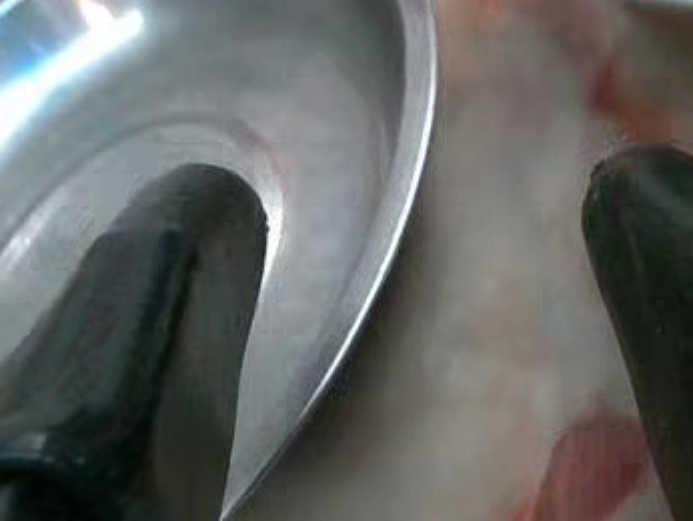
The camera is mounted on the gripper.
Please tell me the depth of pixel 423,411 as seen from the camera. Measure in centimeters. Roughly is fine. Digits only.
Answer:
13
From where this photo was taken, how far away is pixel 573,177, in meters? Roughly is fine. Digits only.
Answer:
0.13
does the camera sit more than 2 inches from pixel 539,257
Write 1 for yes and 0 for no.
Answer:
1
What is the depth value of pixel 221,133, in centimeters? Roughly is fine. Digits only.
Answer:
19
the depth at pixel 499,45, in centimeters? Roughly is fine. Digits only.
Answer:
16
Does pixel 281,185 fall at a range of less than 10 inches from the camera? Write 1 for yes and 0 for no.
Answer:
1
